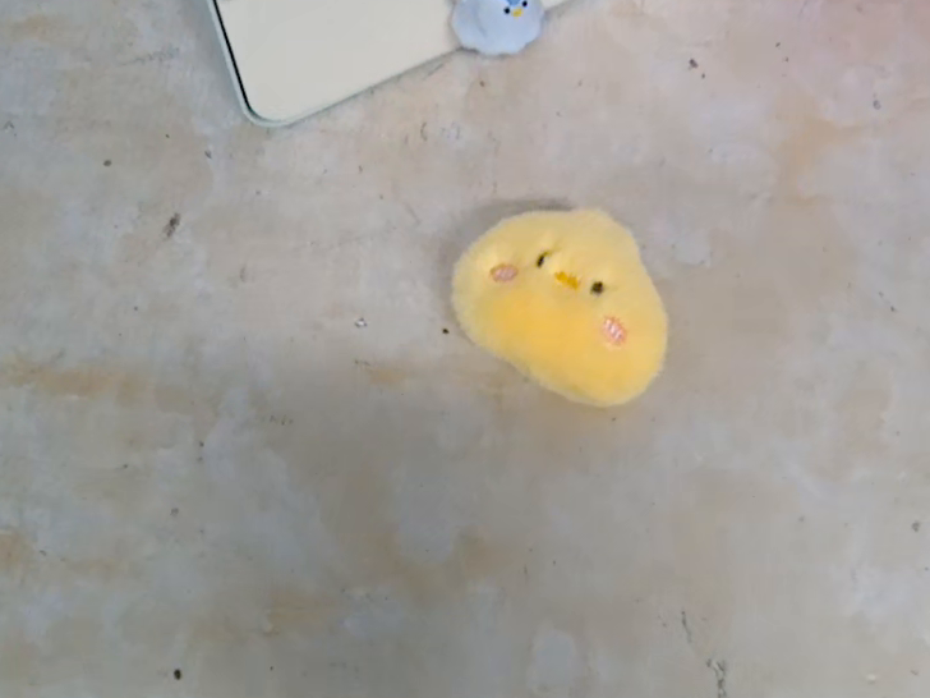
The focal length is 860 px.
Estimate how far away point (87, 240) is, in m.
0.283
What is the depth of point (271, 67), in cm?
27.2
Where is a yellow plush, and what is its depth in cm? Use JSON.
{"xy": [553, 289], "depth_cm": 23.8}
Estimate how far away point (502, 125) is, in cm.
29.3
